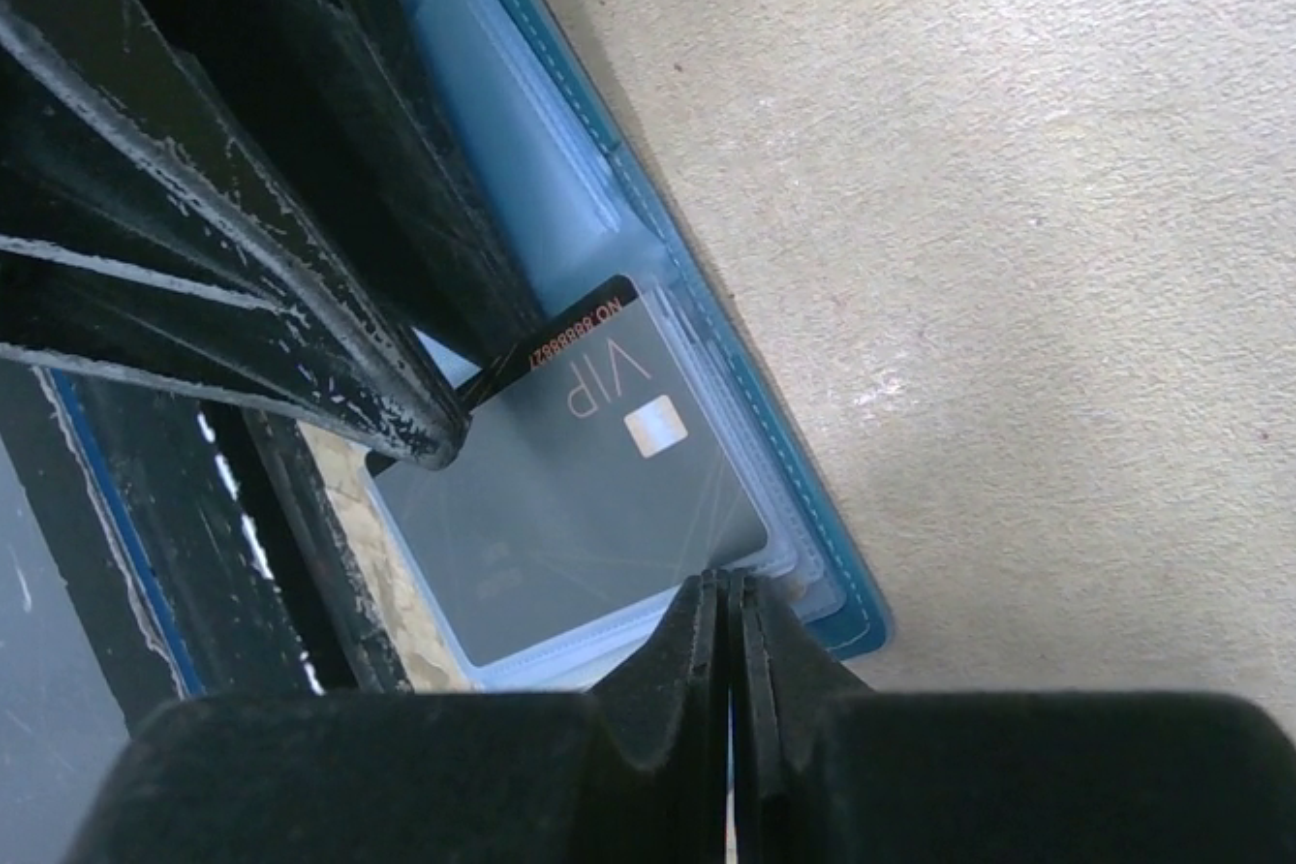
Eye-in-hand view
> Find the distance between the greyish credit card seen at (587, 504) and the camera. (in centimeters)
roughly 16.3 cm
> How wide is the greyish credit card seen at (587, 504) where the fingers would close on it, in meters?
roughly 0.054 m
